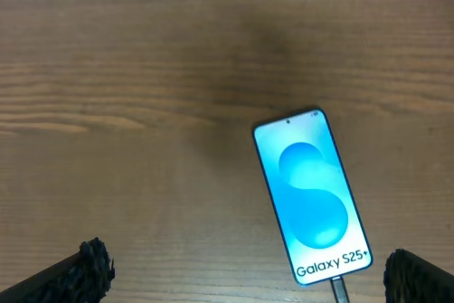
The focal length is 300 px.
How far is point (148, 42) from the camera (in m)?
0.316
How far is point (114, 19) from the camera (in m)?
0.322
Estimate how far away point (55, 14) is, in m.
0.325
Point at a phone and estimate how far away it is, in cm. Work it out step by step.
Location: (306, 180)
Endpoints: (288, 116), (335, 275)
Span in pixels = sqrt((335 - 288)**2 + (275 - 116)**2) = 166 px
True span ~ 15.6 cm
Distance = focal length * true span / span in pixels = 300 * 15.6 / 166 = 28.2 cm
